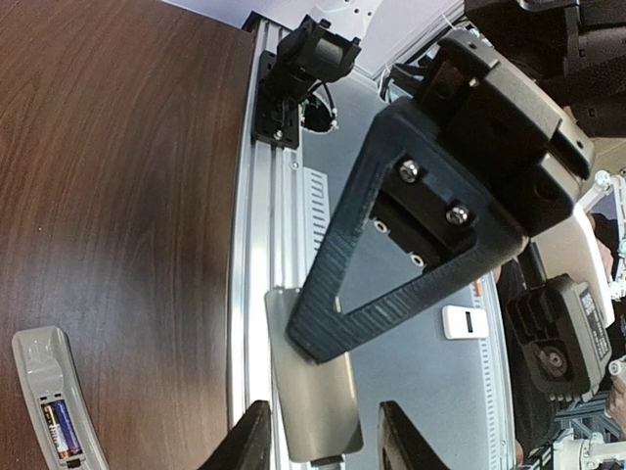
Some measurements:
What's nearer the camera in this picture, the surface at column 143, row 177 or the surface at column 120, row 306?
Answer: The surface at column 120, row 306
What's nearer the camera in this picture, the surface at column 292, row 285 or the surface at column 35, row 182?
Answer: The surface at column 35, row 182
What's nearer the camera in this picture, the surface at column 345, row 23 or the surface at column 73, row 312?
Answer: The surface at column 73, row 312
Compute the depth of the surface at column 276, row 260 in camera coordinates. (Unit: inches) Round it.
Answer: 14 in
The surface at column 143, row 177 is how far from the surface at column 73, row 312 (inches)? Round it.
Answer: 6 in
